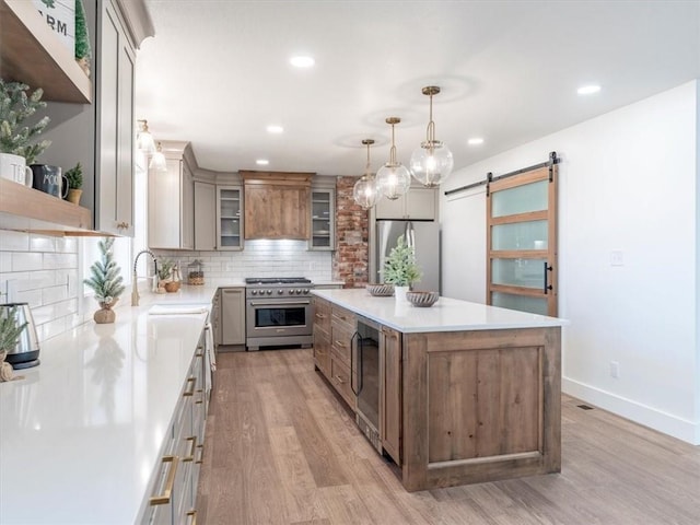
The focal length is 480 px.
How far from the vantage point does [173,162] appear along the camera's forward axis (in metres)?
4.89

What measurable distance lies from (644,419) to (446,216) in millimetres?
3742

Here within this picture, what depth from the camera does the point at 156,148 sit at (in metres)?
4.60

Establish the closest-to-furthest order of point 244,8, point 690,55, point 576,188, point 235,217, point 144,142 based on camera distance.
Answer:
point 244,8 < point 690,55 < point 144,142 < point 576,188 < point 235,217

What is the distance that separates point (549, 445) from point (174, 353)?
2070mm

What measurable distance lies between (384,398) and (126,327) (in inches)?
58.7

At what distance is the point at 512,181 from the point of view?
5086mm

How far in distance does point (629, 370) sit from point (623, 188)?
1410mm

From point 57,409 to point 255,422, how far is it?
99.3 inches

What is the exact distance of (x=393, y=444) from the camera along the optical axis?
2664 millimetres

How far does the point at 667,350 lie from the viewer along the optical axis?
3379 mm

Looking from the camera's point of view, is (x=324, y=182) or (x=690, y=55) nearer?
(x=690, y=55)

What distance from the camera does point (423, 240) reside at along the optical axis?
21.2ft

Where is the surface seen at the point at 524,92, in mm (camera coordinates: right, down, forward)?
(1238, -1207, 3395)

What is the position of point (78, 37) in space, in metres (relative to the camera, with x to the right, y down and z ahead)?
(-0.90, -0.75, 1.59)

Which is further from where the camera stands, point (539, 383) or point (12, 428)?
point (539, 383)

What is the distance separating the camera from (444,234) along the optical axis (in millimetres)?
6730

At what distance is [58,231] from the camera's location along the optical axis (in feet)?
6.96

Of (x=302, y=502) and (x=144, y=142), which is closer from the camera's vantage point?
(x=302, y=502)

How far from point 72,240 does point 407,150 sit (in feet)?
11.6

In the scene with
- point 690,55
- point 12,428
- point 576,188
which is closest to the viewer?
point 12,428

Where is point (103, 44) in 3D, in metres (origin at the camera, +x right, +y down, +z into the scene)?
(-0.95, -0.84, 1.85)

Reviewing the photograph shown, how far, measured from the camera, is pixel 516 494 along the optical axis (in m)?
2.46
